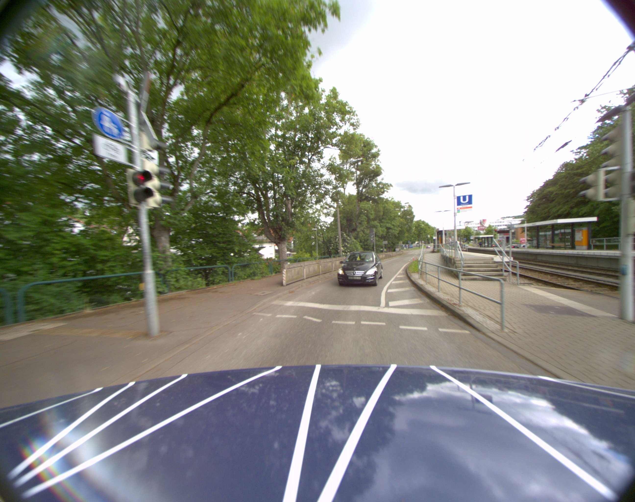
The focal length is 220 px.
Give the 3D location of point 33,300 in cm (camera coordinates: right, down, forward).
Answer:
(-653, 108, 510)

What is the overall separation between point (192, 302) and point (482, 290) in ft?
32.3

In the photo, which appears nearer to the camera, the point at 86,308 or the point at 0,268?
the point at 0,268

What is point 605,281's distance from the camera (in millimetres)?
9699

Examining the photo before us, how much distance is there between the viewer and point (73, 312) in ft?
19.2

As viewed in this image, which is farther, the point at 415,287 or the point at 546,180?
the point at 546,180

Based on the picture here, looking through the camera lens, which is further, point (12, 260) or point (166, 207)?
point (12, 260)

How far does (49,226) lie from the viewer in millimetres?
5420

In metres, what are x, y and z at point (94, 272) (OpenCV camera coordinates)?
(-7.47, 0.63, 7.44)

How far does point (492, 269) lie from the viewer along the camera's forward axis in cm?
1036

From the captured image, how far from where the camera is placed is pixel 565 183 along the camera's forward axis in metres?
35.3

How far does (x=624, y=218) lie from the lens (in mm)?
4129

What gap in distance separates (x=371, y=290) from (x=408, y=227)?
168 ft

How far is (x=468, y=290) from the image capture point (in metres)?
8.13

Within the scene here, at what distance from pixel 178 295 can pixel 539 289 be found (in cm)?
1284

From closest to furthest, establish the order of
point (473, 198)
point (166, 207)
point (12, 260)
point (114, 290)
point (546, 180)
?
point (166, 207) → point (12, 260) → point (114, 290) → point (473, 198) → point (546, 180)

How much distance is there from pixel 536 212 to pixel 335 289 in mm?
57523

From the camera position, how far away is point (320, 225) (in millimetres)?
27666

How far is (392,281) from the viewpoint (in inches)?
470

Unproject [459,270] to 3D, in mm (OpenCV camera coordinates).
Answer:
(6771, 806, 10696)

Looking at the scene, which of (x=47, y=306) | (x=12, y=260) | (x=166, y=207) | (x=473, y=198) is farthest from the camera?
(x=473, y=198)

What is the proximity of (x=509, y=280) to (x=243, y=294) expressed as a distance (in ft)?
40.7

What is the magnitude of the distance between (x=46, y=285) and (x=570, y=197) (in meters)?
55.8
